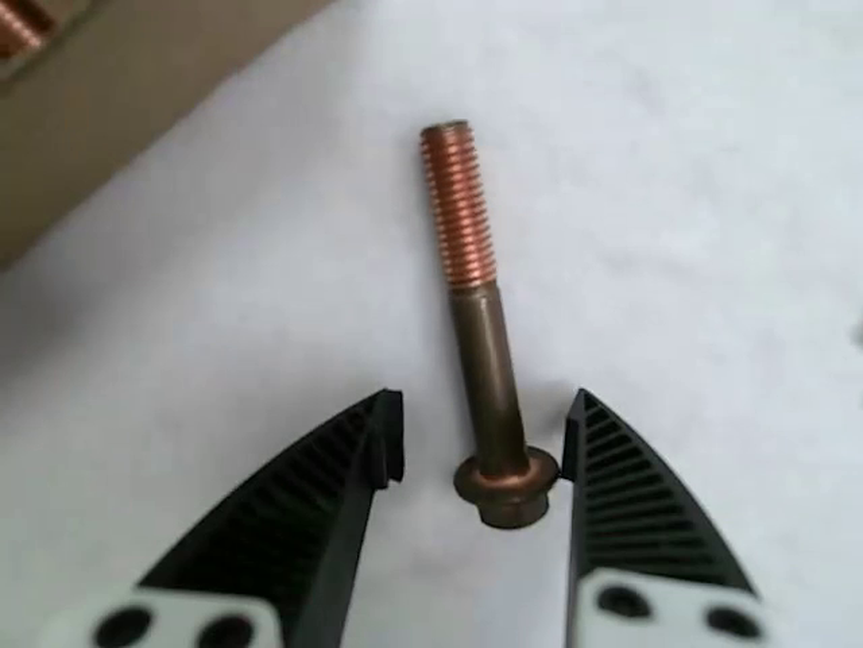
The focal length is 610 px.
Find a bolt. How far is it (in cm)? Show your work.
Pixel: (475, 311)
Edges: (471, 127), (511, 528)
Size in the image = sqrt((511 - 471)^2 + (528 - 127)^2) = 403 px
True size ≈ 7.9 cm
Distance from the camera = focal length * true size / size in the image = 610 * 7.9 / 403 = 12.0 cm
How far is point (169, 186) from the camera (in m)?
0.118
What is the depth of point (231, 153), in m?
0.116
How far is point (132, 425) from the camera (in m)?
0.135
